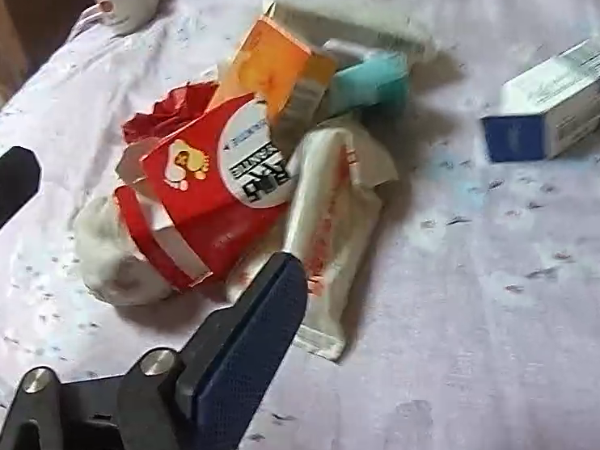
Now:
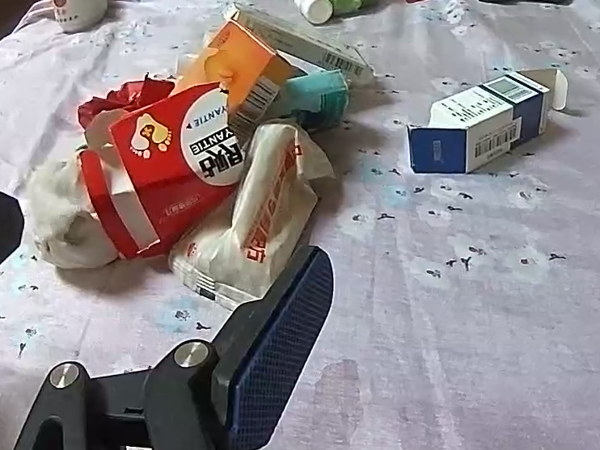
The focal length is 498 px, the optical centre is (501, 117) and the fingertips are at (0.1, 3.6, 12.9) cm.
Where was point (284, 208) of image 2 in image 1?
[343, 224]
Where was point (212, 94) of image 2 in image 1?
[248, 106]
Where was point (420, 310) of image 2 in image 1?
[500, 337]
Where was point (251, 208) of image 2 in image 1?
[304, 229]
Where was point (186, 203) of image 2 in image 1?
[234, 232]
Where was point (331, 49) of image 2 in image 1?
[387, 29]
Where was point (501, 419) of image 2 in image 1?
out of view
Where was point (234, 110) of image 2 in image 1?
[275, 121]
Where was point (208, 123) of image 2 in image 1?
[247, 141]
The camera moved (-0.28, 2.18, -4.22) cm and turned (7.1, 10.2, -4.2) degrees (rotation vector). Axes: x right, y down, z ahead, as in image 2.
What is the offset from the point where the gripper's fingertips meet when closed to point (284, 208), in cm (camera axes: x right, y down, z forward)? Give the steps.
Same point in image 1: (343, 224)
Lens distortion: noticeable, but triangulation still works here
Corrected for the turn = (343, 224) rotated by (-7.1, -10.2, 4.2) degrees = (219, 285)
Shift in y = 285 - 208 = 77 px
Pixels from centre = 285 - 117 = 168 px
Depth = (focal length · move down - pixels from centre · move ahead) / shift = (498 · 2.18 - 168 · (-4.22)) / 77 = (1085.64 - (-708.96)) / 77 = 1794.6 / 77 = 23.3 cm
Right of the camera ≈ -11.0 cm
Down from the camera ≈ 4.6 cm
Offset = (right, down, depth) - fingertips = (-11.0, 4.6, 23.3) - (0.1, 3.6, 12.9) = (-11.1, 1.0, 10.4) cm
Would the fingertips close on that exact spot? no
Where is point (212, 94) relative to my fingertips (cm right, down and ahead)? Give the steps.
Same point in image 1: (248, 106)
Lens distortion: too large to triangulate
Estimated depth ≈ 22.9 cm
Right of the camera ≈ -15.1 cm
Down from the camera ≈ -1.2 cm
Offset = (right, down, depth) - fingertips = (-15.1, -1.2, 22.9) - (0.1, 3.6, 12.9) = (-15.2, -4.8, 10.0) cm
Would the fingertips close on that exact spot? no
